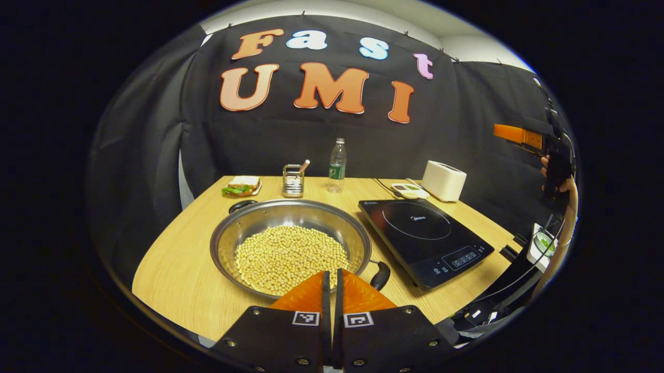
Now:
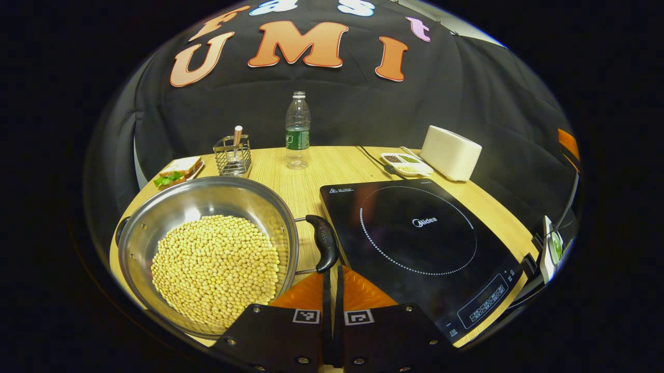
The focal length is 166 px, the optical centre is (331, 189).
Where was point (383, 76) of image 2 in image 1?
[394, 119]
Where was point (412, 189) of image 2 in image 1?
[413, 204]
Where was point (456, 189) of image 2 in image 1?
[448, 207]
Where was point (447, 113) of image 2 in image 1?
[445, 146]
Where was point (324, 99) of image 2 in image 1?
[350, 140]
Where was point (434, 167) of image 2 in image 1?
[430, 192]
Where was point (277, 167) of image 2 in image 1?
[322, 190]
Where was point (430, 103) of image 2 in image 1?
[431, 140]
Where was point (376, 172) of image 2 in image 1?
[388, 196]
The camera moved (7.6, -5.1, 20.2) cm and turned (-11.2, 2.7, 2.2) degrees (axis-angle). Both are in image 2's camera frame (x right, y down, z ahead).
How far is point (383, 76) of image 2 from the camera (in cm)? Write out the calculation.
Match in image 1: (394, 119)
Lens distortion: too large to triangulate
Depth ≈ 53.3 cm
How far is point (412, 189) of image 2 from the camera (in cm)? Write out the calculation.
Match in image 1: (413, 204)
Lens distortion: too large to triangulate
Depth ≈ 28.6 cm
